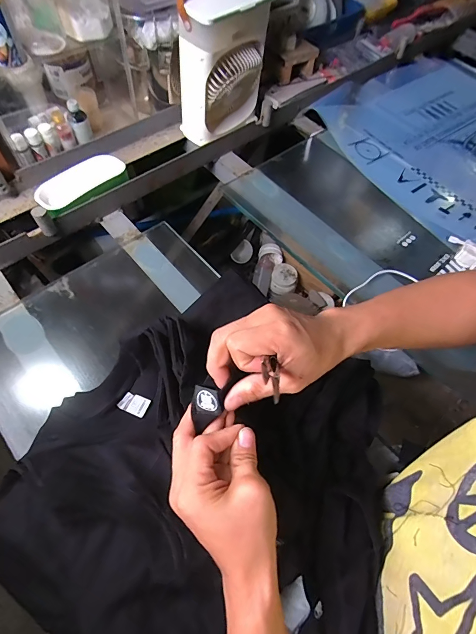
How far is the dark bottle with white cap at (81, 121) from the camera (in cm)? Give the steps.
Opposite edges: (69, 98), (87, 142)
True size ≈ 9.8 cm
Size in the image = √((87 - 69)² + (142 - 98)²) = 48 px
Focal length ≈ 340 px
Depth = focal length × true size / size in the image = 340 × 9.8 / 48 = 69.4 cm
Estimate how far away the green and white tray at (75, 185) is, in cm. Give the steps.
Opposite edges: (38, 204), (123, 162)
True size ≈ 18.8 cm
Size in the image = √((123 - 38)² + (204 - 162)²) = 95 px
Depth = focal length × true size / size in the image = 340 × 18.8 / 95 = 67.3 cm
